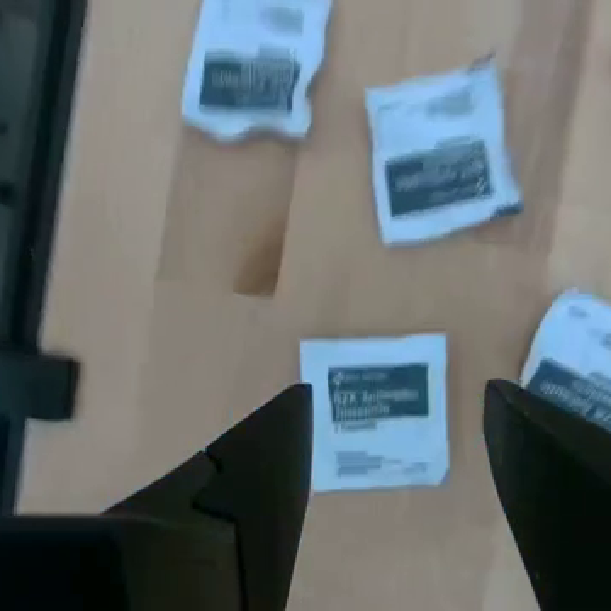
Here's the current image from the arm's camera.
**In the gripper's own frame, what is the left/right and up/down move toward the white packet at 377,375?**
Right 1 millimeter; down 35 millimeters.

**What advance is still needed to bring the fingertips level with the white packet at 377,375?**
79 millimeters.

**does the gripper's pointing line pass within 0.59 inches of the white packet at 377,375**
No.

